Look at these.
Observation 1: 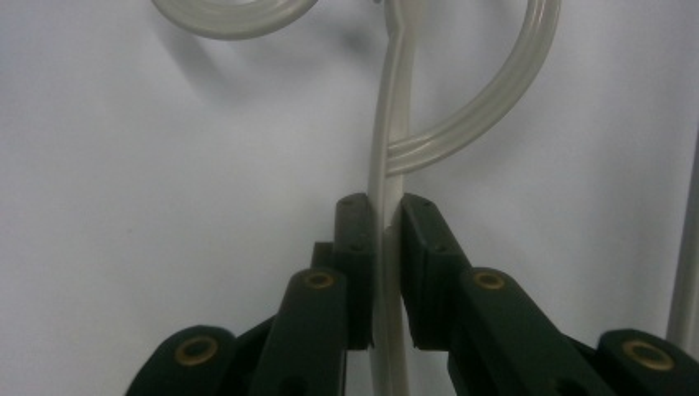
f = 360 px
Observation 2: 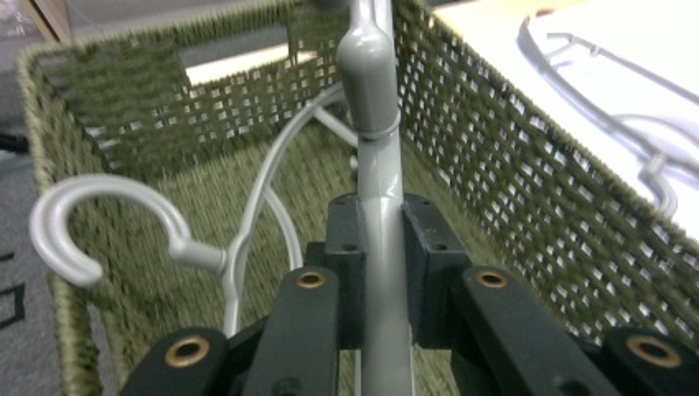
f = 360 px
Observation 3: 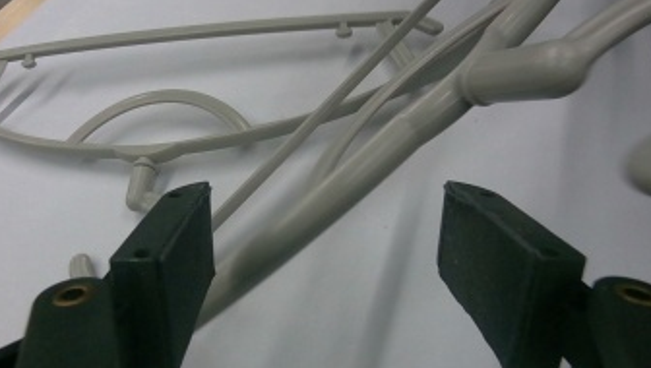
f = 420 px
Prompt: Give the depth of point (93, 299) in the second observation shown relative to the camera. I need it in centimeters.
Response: Roughly 15.7 cm

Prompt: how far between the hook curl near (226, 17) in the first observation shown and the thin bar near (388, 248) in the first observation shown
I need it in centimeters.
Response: Roughly 7.7 cm

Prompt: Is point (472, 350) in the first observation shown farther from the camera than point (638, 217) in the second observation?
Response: No

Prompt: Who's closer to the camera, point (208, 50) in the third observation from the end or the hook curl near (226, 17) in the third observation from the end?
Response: The hook curl near (226, 17) in the third observation from the end

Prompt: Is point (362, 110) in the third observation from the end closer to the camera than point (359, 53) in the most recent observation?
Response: Yes

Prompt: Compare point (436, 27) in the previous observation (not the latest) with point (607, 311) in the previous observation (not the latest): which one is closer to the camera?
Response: Point (607, 311) in the previous observation (not the latest)

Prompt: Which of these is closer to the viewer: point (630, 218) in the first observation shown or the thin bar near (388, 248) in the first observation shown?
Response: The thin bar near (388, 248) in the first observation shown

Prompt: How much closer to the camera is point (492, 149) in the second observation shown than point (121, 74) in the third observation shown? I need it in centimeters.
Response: 5.5 cm

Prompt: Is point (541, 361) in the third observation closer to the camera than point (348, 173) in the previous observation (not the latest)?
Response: Yes

